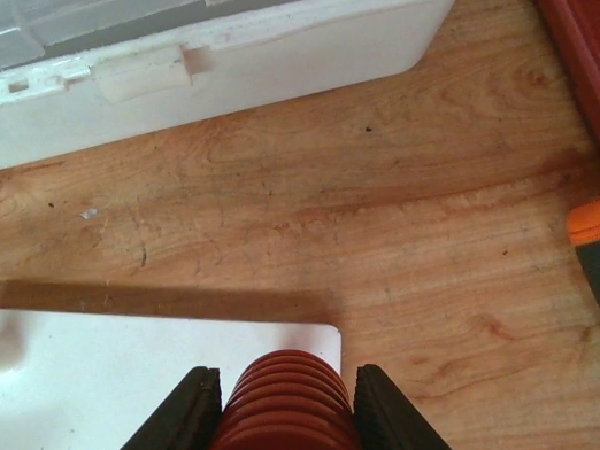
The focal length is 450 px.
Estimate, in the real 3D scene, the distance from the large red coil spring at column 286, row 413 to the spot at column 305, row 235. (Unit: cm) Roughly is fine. 13 cm
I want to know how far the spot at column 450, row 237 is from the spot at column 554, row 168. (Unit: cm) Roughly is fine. 6 cm
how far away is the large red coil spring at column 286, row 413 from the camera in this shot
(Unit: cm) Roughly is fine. 8 cm
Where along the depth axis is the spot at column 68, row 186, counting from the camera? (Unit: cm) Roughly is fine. 21 cm
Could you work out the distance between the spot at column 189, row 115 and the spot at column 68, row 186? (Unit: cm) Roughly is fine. 7 cm
